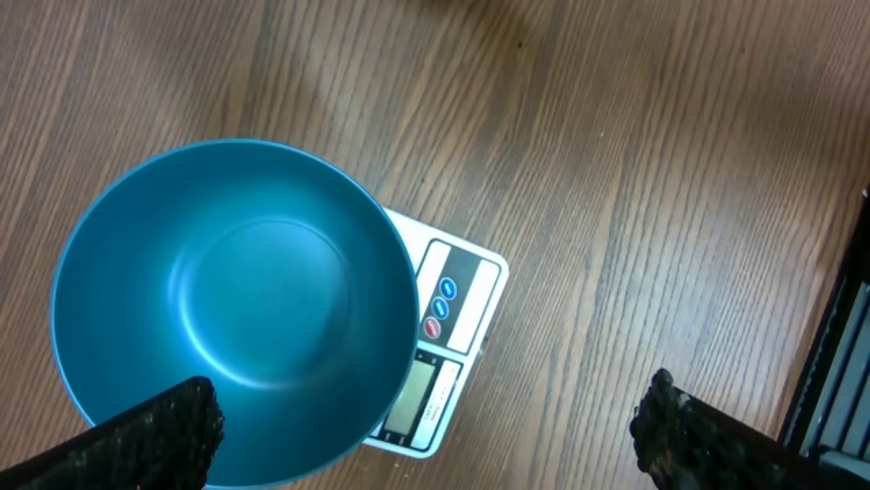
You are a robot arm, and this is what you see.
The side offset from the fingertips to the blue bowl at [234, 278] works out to 12.2 centimetres to the left.
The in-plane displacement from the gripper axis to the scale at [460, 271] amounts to 1.6 centimetres to the right and 7.7 centimetres down.
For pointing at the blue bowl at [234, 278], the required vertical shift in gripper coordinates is down.
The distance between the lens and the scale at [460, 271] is 30.3 centimetres.
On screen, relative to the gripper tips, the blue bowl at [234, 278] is higher.
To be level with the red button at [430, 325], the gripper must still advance 17.6 centimetres.
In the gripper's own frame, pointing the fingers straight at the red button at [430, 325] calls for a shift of 0.4 centimetres to the left and 10.9 centimetres down.
